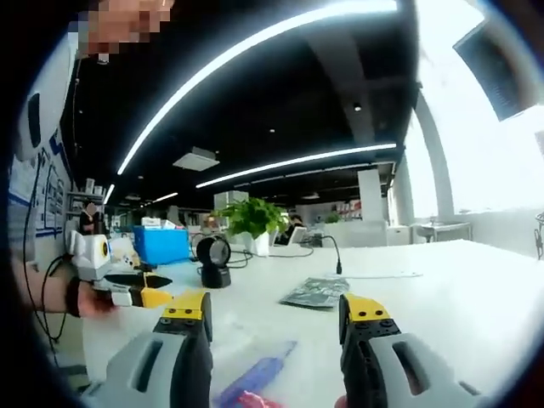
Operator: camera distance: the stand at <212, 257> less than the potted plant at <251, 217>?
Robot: yep
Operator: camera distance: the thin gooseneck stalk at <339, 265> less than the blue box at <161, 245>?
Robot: yep
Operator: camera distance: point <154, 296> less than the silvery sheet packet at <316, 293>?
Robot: yep
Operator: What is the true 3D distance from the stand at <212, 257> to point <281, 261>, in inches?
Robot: 15.3
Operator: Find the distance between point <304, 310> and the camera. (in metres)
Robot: 0.287
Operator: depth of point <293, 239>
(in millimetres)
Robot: 2910
